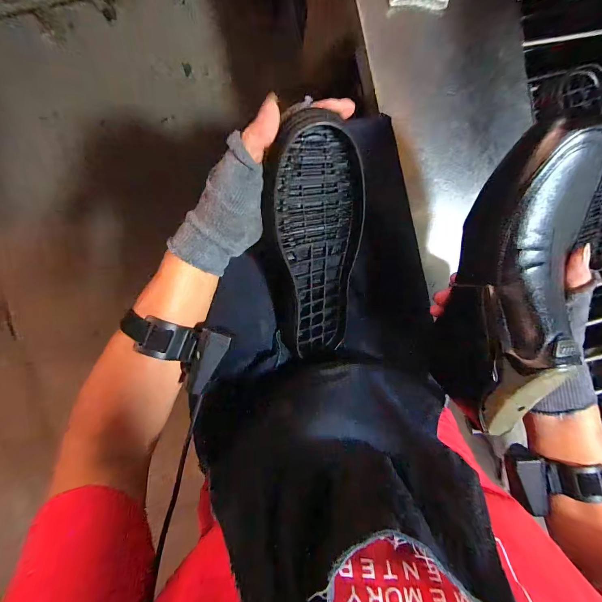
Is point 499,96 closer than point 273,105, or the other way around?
point 273,105

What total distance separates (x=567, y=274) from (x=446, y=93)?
13.13 inches

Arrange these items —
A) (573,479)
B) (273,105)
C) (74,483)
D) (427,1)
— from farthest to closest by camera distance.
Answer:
(427,1)
(573,479)
(74,483)
(273,105)

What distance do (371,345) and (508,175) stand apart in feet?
0.806

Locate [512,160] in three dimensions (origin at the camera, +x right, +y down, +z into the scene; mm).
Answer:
(177, -117, 257)

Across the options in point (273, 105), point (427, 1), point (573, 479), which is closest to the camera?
point (273, 105)

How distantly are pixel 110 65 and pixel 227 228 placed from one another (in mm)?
1198

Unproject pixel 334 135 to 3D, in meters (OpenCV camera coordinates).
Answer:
(0.031, -0.152, 0.282)

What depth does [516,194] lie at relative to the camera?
252 mm

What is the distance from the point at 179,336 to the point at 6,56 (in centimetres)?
130.3

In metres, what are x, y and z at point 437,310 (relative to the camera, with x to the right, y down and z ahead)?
(0.155, 0.011, 0.348)

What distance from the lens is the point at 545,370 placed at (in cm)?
24.9

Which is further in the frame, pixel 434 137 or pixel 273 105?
pixel 434 137

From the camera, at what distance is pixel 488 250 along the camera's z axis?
27.7cm

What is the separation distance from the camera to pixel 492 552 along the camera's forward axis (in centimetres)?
21.2

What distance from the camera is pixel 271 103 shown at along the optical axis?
0.791 ft

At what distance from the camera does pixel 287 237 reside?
0.334 meters

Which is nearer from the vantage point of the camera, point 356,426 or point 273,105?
point 273,105

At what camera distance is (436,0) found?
1.351ft

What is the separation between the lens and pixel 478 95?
17.48 inches

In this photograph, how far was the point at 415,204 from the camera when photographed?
46.2 cm

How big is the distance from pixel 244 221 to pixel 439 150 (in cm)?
33.5

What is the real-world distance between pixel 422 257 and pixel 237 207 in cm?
30.7
